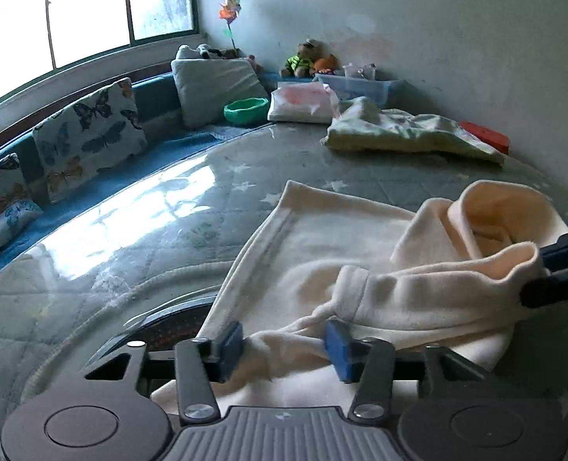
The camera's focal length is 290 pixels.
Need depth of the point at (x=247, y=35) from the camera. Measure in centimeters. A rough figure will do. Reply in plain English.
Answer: The z-distance from the camera to the point at (x=247, y=35) is 196cm.
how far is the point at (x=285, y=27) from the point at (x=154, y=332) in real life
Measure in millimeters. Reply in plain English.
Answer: Measured in 3D, the distance from the point at (x=154, y=332) to the point at (x=285, y=27) is 2204mm.
